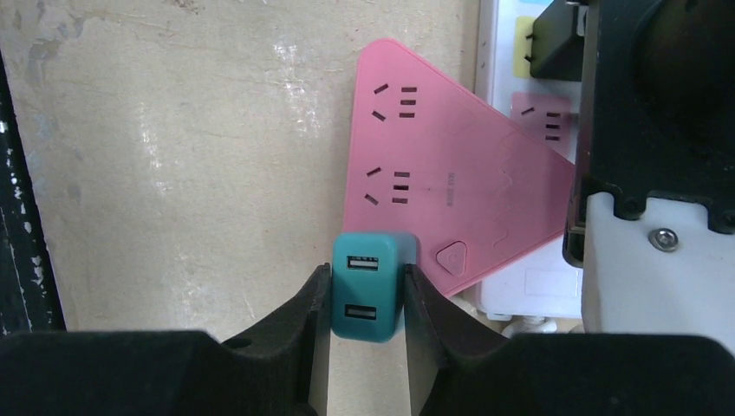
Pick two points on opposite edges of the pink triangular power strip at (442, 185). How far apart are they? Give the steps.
Physical span ≈ 9.6 cm
Edge pixels: (352, 122), (533, 249)
Span in pixels = sqrt((533 - 352)^2 + (249 - 122)^2) = 221 px
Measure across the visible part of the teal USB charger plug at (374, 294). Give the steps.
Physical span ≈ 3.6 cm
Edge pixels: (374, 233), (374, 341)
Span in pixels = 341 - 233 = 108 px
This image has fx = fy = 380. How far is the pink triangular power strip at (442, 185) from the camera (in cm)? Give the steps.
Depth = focal length * physical span / span in pixels = 380 * 9.6 / 221 = 16.5 cm
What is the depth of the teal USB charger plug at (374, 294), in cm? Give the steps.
Depth = focal length * physical span / span in pixels = 380 * 3.6 / 108 = 12.7 cm
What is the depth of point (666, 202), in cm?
10.4
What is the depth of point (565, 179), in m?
0.158
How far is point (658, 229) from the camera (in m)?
0.102
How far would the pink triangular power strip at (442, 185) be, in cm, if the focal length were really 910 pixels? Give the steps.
Depth = focal length * physical span / span in pixels = 910 * 9.6 / 221 = 39.5 cm
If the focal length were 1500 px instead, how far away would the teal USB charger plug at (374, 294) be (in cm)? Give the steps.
Depth = focal length * physical span / span in pixels = 1500 * 3.6 / 108 = 50.0 cm
